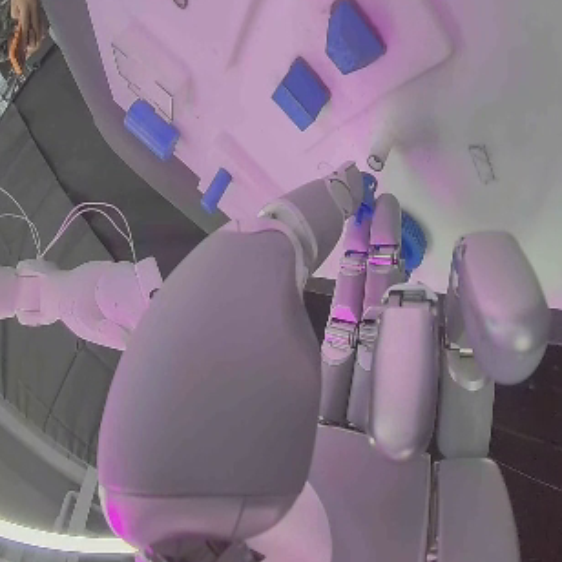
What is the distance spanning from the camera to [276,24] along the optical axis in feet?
0.31

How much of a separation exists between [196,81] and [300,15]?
0.393 feet

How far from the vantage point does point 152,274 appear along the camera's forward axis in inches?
13.20

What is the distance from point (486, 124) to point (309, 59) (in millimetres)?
83

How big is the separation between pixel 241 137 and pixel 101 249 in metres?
1.38

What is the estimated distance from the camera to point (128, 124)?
0.24 meters

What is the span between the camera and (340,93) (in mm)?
105

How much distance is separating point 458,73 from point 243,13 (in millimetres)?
101

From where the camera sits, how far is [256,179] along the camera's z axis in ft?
0.73

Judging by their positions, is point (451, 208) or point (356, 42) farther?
point (451, 208)

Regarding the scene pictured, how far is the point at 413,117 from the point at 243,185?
17.4 centimetres

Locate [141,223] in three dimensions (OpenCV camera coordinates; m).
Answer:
(-0.608, -0.198, 0.985)

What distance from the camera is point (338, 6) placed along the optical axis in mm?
68

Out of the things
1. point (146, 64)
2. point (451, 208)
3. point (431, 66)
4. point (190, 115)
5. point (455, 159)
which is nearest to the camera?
point (431, 66)

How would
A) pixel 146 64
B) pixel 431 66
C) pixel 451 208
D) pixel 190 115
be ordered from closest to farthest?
pixel 431 66, pixel 451 208, pixel 146 64, pixel 190 115

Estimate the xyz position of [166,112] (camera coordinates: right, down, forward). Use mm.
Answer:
(-107, -124, 198)

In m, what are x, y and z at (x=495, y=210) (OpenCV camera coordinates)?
(0.115, -0.031, 0.101)

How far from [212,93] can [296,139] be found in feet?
0.26

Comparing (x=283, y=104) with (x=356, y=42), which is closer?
(x=356, y=42)

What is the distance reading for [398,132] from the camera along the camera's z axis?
0.11 metres

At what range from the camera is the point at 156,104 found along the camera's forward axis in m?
0.21

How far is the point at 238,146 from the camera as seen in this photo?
21.4 cm

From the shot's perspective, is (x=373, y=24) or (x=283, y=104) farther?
(x=283, y=104)
